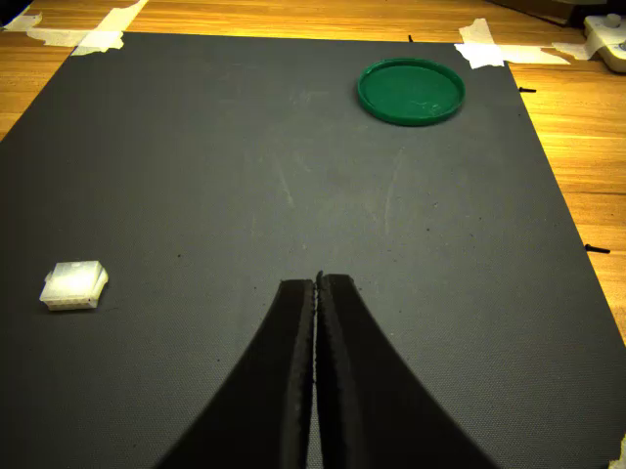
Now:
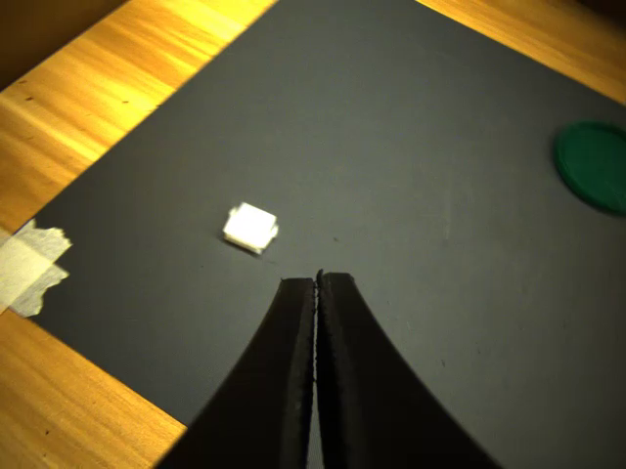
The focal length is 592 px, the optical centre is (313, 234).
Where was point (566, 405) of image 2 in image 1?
[469, 367]
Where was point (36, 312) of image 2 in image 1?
out of view
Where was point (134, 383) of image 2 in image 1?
out of view
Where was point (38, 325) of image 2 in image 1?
out of view
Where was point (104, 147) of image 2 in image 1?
out of view
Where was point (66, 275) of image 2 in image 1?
out of view
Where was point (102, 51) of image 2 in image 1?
out of view
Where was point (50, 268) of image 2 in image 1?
out of view
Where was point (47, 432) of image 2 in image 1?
out of view
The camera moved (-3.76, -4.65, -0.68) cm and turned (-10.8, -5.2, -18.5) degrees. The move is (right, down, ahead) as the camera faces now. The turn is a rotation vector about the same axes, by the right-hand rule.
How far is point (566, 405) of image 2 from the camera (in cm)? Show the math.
In image 1: (469, 367)
Lens distortion: small
Without the rotation = (469, 367) rotated by (10.8, 5.2, 18.5) degrees = (488, 307)
Disparity in y = 307 - 405 = -98 px
Pixels from centre = 307 - 234 = 73 px
Depth = (focal length * move down - pixels from centre * move ahead) / disparity = (592 * (-4.65) - 73 * (-0.68)) / (-98) = (-2752.8 - (-49.64)) / (-98) = -2703.16 / (-98) = 27.6 cm
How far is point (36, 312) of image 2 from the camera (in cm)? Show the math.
In image 1: out of view, so can't triangulate
Depth ≈ 27.9 cm
